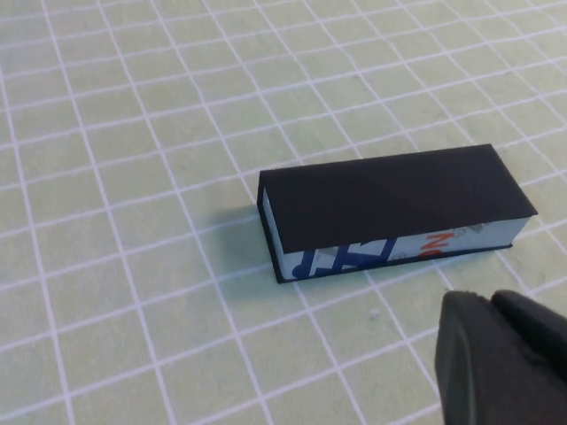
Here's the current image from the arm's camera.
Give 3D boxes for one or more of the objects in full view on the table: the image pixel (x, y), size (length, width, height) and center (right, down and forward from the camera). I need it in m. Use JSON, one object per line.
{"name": "black rectangular box", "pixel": [374, 212], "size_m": [0.168, 0.065, 0.042], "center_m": [0.071, 0.001, 0.364]}

